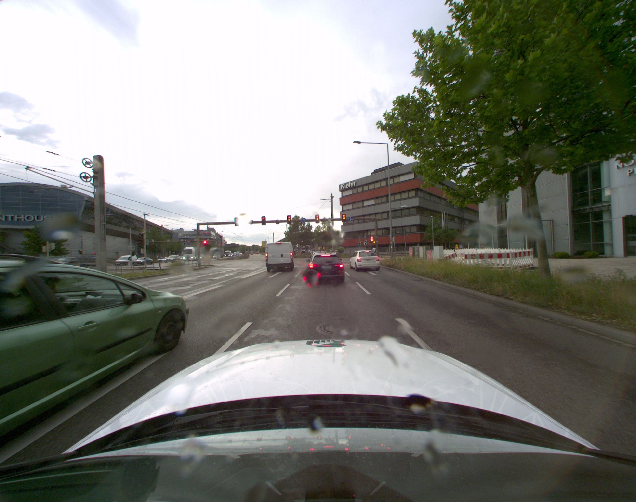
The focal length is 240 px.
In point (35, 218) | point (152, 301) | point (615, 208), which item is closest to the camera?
point (152, 301)

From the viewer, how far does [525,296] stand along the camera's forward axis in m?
6.18

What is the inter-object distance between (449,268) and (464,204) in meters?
2.92

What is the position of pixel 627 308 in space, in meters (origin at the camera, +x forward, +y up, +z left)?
(4.39, -1.07, -5.63)

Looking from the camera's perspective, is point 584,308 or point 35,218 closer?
point 584,308

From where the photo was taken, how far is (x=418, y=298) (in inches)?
280

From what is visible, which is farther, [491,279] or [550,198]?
[550,198]

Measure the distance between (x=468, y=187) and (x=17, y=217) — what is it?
81641 millimetres

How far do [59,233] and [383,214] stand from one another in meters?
76.3

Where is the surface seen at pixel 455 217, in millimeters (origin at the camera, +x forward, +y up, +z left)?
(70590, 9315, -39565)

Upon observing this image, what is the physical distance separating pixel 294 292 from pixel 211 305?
2.83m

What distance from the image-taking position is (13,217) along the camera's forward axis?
5018 centimetres

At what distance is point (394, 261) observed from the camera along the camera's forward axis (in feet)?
58.4

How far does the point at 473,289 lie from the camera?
25.7 ft

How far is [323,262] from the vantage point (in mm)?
10786

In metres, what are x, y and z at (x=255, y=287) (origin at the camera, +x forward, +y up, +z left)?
(9.98, -1.57, 2.80)

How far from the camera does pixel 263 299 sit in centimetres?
733

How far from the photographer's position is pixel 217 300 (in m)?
7.45

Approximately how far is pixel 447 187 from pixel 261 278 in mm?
10212

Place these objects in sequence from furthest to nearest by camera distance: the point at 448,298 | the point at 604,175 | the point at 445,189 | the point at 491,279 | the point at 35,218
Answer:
the point at 35,218
the point at 604,175
the point at 445,189
the point at 491,279
the point at 448,298

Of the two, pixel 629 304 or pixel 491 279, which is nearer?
pixel 629 304

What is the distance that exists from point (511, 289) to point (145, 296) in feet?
28.4

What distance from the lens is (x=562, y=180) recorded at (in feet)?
61.4
